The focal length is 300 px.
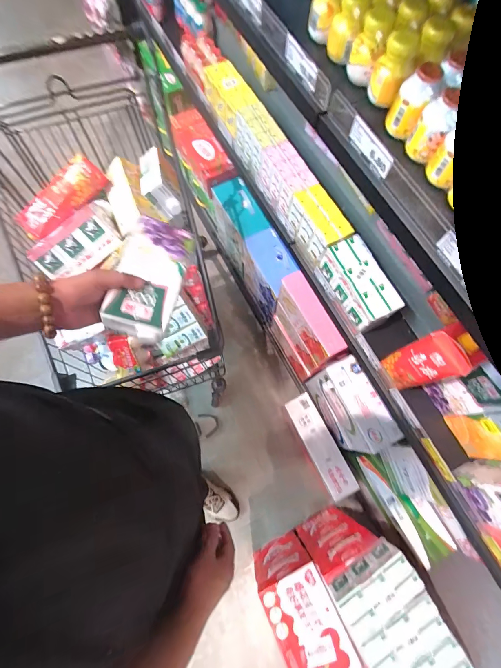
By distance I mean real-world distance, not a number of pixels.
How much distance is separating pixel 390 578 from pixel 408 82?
3.096 feet

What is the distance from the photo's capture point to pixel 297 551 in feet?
3.203

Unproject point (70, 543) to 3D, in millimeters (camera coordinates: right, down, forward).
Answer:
(-144, 168, 244)

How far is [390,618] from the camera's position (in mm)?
673

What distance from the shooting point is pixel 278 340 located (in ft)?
4.070

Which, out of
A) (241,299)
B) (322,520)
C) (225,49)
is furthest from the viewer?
(241,299)

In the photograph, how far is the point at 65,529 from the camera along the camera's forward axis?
245 mm

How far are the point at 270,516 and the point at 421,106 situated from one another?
1342 mm

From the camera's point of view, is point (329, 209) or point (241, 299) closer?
point (329, 209)

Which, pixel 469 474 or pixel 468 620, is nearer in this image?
pixel 469 474

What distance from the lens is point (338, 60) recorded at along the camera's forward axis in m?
0.494

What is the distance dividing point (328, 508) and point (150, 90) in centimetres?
179.5

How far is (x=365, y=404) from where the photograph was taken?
885mm

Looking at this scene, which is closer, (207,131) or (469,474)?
(469,474)

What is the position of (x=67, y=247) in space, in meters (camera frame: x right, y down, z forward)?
(-0.425, -0.201, 0.706)

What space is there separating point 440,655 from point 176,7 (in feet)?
6.052

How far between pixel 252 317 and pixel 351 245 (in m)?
0.789

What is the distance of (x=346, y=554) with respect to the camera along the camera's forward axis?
82.4cm

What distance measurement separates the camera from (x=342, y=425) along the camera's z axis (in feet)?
3.193

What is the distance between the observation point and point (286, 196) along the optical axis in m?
0.754

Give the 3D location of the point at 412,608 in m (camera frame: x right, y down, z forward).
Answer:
(0.361, 0.612, 0.679)

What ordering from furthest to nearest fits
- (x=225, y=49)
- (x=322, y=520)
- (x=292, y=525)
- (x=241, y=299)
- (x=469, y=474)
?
(x=241, y=299) > (x=292, y=525) > (x=322, y=520) > (x=225, y=49) > (x=469, y=474)

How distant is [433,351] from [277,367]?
899mm
